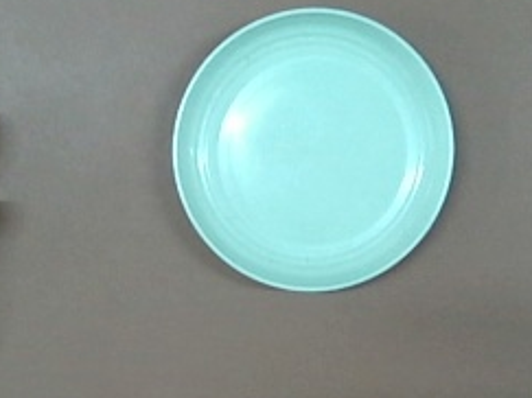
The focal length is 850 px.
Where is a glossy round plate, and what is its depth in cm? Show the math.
Location: (314, 123)
Edge pixels: (313, 9), (313, 289)
Size in pixels = 289 - 9 = 280 px
Actual size: about 19.8 cm
Distance from the camera = focal length * actual size / size in pixels = 850 * 19.8 / 280 = 60.1 cm
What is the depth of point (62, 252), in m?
0.639
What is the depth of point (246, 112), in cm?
62.0
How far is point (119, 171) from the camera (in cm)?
63.0
